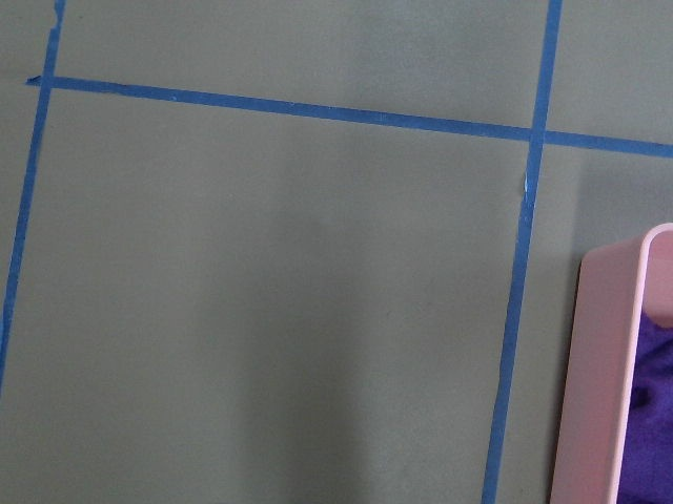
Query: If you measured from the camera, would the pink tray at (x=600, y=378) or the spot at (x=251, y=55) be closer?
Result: The pink tray at (x=600, y=378).
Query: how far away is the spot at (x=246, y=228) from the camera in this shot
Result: 38.3 centimetres from the camera.
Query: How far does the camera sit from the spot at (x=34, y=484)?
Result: Depth: 38.9 centimetres.
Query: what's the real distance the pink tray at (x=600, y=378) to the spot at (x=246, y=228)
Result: Straight line: 26.6 centimetres.
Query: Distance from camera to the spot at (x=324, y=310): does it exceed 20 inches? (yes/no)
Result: No
